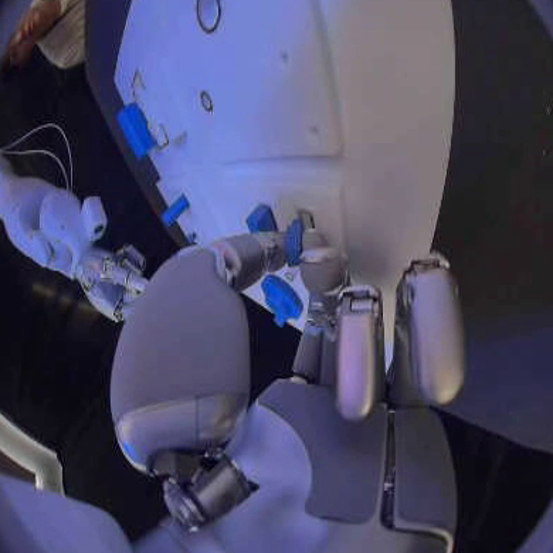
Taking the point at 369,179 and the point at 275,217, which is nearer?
the point at 369,179

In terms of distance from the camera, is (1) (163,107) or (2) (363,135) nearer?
(2) (363,135)

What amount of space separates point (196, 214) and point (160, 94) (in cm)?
13.7

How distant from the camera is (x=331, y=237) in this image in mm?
137

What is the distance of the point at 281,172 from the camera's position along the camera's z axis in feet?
0.410

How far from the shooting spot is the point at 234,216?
0.636 feet

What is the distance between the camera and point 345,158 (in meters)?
0.095

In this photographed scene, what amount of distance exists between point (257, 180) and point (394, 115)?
0.103 metres

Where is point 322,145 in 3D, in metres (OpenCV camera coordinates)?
(0.025, -0.059, 0.096)

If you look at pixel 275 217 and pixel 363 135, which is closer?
pixel 363 135

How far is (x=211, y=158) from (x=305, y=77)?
0.108m

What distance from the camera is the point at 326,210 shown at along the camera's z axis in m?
0.125

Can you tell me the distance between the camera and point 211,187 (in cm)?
18.8

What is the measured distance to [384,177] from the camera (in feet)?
0.291

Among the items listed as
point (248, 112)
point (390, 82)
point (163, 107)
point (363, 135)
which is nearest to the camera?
point (390, 82)

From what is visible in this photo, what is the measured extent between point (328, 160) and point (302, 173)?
0.066 ft

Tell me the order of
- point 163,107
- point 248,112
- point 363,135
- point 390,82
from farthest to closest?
point 163,107
point 248,112
point 363,135
point 390,82

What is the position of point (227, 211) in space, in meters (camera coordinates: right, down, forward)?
(-0.052, -0.055, 0.198)

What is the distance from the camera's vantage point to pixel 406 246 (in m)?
0.104

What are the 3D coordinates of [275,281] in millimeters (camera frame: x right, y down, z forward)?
(-1, 4, 213)

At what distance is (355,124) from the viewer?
8.0cm

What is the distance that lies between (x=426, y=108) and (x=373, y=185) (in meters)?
0.044

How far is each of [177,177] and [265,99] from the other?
17.6cm
